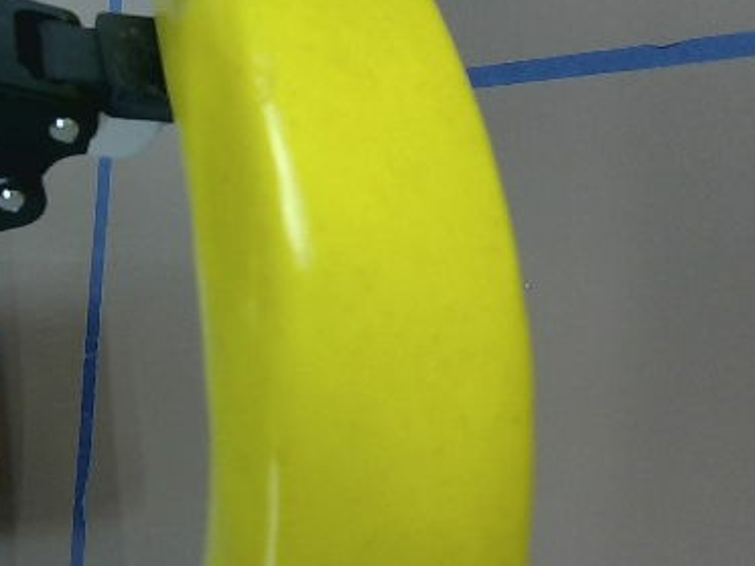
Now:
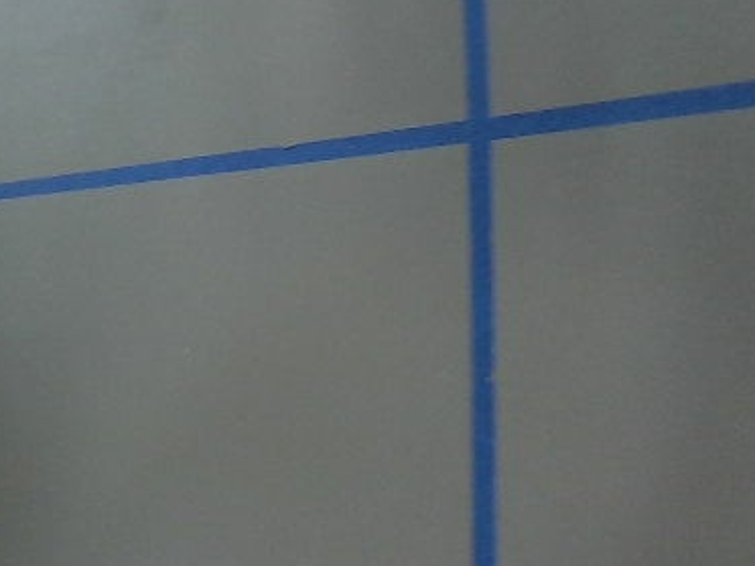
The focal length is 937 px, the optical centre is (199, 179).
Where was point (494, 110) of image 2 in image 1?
out of view
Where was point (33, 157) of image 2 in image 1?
hidden
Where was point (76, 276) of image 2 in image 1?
hidden
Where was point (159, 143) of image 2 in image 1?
[535, 21]
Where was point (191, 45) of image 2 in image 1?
out of view
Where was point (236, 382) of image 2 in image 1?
[658, 306]
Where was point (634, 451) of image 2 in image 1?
out of view
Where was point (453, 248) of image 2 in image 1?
out of view
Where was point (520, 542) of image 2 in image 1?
out of view
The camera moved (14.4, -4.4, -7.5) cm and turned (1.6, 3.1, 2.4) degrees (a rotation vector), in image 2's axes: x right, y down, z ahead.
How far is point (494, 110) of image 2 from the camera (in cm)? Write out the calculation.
Match in image 1: out of view, so can't triangulate
Depth ≈ 39.8 cm
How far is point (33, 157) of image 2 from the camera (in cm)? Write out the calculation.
Match in image 1: hidden, so can't triangulate
Depth ≈ 55.0 cm
